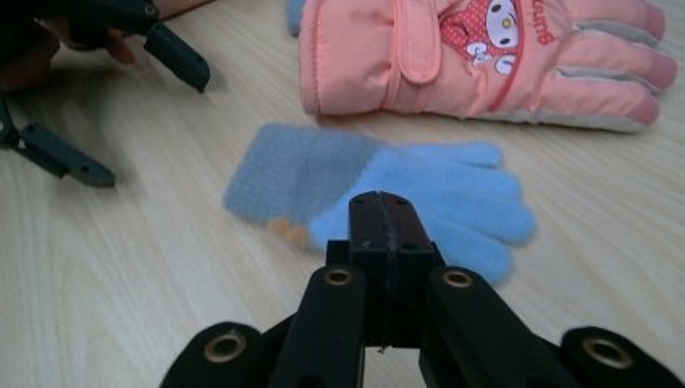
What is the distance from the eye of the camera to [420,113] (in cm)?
20.3

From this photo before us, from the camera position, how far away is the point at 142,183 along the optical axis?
19.1cm

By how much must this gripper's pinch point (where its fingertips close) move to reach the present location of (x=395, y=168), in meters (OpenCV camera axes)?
(0.017, -0.018, 0.056)

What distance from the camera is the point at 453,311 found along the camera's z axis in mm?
60

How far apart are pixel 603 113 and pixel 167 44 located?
9.39 inches

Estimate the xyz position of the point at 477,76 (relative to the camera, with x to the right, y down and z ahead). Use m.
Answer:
(0.068, -0.059, 0.176)

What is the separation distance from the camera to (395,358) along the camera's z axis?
128 millimetres

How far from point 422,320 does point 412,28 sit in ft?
0.48

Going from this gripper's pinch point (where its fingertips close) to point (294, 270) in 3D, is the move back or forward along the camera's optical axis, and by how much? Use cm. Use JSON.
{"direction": "forward", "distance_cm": 4.4}

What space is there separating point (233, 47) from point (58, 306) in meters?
0.19

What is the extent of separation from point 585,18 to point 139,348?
0.860 feet

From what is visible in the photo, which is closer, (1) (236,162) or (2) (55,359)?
(2) (55,359)

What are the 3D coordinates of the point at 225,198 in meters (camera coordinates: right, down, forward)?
(-0.055, 0.002, 0.166)

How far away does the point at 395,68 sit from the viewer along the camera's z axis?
6.77 inches

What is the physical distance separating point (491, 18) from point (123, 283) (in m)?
0.22

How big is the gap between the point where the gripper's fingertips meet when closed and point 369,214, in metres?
0.02

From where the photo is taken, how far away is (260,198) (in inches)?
6.32

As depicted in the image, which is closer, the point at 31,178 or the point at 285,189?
the point at 285,189

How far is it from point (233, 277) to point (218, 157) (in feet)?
0.24

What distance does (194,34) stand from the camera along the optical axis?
0.27 meters

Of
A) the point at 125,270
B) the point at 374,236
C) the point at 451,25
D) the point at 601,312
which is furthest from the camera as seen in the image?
the point at 451,25

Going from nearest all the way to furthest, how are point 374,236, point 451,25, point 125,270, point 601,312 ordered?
point 374,236, point 601,312, point 125,270, point 451,25

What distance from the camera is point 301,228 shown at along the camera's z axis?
155 millimetres

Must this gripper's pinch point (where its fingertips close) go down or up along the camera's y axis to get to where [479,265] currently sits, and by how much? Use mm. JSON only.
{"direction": "down", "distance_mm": 23}

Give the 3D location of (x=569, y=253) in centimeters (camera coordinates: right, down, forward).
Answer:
(9.9, 2.6, 15.2)

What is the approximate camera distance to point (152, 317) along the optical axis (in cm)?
14.9

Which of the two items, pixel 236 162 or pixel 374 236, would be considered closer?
pixel 374 236
